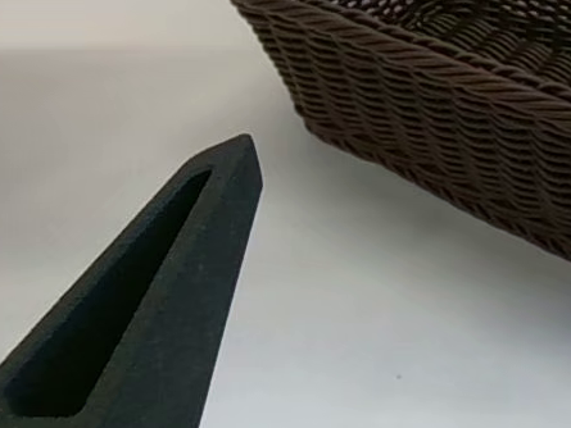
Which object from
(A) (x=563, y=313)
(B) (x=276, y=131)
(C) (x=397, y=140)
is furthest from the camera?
(B) (x=276, y=131)

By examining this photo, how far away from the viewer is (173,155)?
46.8 centimetres

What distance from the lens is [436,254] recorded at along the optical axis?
1.215 ft

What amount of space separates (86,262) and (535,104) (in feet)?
0.731

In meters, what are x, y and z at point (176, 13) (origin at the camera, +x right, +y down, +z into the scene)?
(-0.070, -0.137, 0.595)

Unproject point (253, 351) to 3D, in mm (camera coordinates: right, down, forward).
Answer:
(-11, 56, 351)

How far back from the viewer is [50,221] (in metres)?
0.444

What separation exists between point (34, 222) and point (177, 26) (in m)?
0.194

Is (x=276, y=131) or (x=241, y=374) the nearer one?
(x=241, y=374)

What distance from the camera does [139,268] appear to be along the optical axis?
0.346ft

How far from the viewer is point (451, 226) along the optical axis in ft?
1.256

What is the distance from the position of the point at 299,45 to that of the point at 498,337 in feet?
0.532

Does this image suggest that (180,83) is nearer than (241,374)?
No

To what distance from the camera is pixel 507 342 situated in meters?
0.324

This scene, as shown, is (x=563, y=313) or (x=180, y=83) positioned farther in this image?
(x=180, y=83)

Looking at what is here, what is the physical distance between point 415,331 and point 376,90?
0.107m

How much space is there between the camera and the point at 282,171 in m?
0.440

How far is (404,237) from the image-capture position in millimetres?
383

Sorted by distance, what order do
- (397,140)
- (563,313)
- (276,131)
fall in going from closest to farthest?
(563,313) → (397,140) → (276,131)

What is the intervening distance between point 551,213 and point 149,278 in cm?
26.2

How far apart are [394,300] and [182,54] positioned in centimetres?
26.1

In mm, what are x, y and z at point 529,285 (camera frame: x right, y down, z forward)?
(104, 31, 345)

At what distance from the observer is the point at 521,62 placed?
459mm
